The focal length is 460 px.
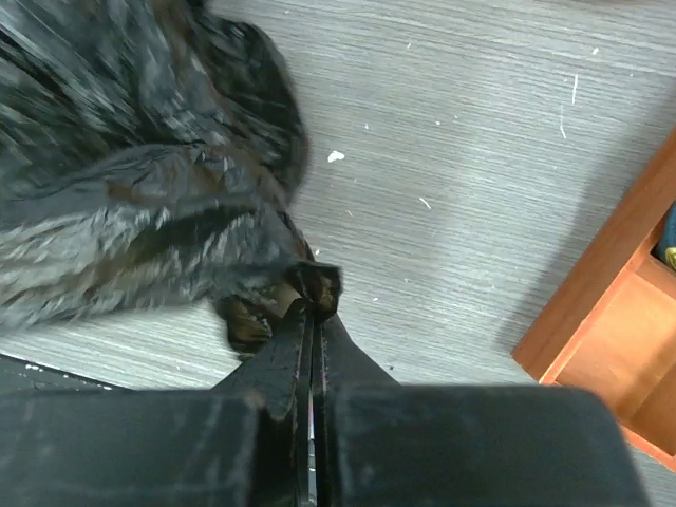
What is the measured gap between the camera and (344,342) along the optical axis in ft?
0.349

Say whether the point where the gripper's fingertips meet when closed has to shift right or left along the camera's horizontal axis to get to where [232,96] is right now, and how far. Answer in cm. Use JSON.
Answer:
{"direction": "left", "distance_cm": 5.6}

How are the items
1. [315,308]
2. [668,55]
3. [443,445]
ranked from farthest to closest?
[668,55] → [315,308] → [443,445]

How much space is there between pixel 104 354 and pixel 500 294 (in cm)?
27.6

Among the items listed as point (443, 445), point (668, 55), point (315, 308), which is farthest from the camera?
point (668, 55)

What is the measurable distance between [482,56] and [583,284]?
0.501 ft

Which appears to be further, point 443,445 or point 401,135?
point 401,135

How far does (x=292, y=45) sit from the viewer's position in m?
0.291

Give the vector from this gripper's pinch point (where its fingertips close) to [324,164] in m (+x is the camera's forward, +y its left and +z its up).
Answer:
(0.149, 0.001, 0.078)

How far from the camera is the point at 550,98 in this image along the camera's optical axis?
288mm

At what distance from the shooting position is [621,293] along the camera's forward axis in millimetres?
294

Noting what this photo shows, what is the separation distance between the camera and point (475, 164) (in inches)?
11.57

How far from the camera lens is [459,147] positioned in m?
0.293

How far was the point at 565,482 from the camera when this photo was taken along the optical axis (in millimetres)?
31

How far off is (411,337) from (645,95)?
209 mm

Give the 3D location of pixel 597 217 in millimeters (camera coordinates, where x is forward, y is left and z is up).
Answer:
(294, -165, 23)

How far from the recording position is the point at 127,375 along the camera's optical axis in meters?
0.318

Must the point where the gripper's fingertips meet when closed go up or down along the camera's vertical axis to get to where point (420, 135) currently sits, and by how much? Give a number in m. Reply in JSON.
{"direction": "up", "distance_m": 0.095}

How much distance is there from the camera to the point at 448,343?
30.6cm

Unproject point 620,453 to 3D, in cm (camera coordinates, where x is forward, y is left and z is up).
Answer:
(3.3, -2.0, -1.4)

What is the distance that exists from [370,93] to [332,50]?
36mm

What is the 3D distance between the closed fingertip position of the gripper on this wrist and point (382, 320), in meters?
0.164

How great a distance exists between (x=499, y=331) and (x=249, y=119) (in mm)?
210

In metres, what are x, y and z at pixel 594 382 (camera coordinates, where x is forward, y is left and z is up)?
(0.301, -0.167, -0.085)

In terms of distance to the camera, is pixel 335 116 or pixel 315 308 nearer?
pixel 315 308

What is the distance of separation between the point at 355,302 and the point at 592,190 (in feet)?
0.545
